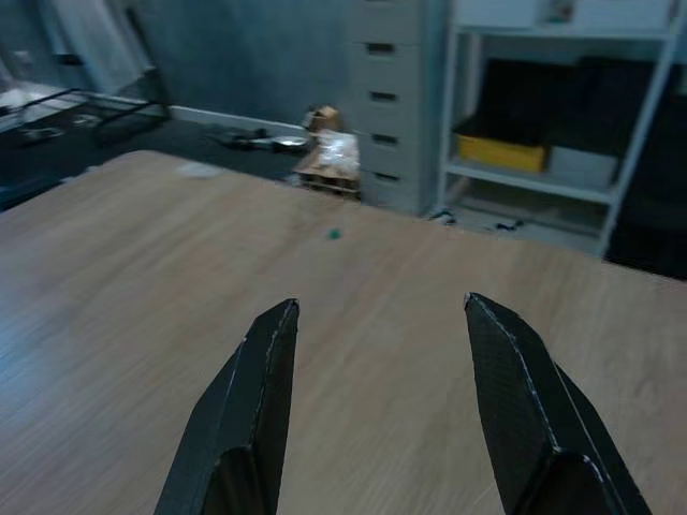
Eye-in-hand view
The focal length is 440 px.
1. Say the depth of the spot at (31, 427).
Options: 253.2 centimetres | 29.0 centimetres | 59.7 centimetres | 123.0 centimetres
29.0 centimetres
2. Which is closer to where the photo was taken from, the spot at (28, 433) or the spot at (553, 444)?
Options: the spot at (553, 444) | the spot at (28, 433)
the spot at (553, 444)
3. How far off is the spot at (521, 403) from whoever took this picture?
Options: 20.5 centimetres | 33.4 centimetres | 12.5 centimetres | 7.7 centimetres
7.7 centimetres
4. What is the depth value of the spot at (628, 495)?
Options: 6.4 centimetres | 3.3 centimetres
6.4 centimetres
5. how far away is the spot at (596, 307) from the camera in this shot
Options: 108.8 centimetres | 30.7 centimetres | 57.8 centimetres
30.7 centimetres
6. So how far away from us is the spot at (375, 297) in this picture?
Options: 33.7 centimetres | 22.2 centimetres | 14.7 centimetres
33.7 centimetres
